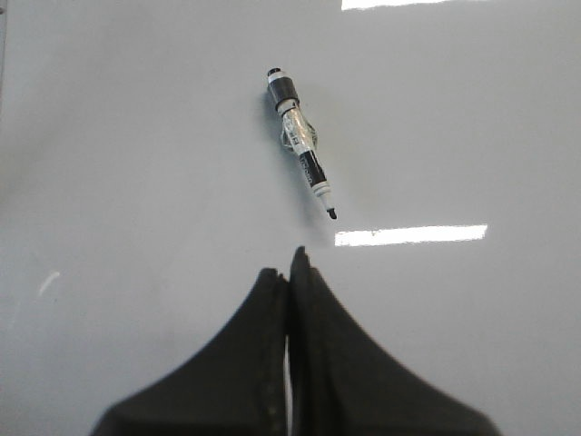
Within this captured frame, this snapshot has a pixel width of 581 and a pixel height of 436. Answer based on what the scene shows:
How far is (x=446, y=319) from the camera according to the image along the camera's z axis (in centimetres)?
35.3

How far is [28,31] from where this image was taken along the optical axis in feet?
1.35

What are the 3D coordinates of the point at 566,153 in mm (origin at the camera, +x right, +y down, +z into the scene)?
(229, -36, 374)

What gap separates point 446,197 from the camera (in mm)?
371

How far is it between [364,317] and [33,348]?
267mm

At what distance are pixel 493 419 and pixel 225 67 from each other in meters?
0.36

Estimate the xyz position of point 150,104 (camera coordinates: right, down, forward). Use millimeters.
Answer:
(-125, -83, 395)

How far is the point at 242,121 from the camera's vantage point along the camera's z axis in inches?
15.38

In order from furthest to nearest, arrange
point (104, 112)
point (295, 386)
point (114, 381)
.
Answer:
point (104, 112), point (114, 381), point (295, 386)

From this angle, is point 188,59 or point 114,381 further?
point 188,59

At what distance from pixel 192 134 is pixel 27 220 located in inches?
6.14

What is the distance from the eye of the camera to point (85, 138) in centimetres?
39.1

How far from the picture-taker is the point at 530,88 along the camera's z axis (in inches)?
15.15

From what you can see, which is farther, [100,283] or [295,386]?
[100,283]

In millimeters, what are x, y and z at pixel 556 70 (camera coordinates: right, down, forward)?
(228, -110, 387)

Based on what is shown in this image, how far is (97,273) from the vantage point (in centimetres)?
37.0

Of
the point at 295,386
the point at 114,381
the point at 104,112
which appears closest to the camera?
the point at 295,386

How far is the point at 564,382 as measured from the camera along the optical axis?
1.120ft

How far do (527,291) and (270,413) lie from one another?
0.35 m

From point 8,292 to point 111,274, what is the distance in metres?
0.09

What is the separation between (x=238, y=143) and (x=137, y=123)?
91 mm

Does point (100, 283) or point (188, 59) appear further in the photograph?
point (188, 59)

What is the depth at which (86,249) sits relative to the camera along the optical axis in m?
0.37
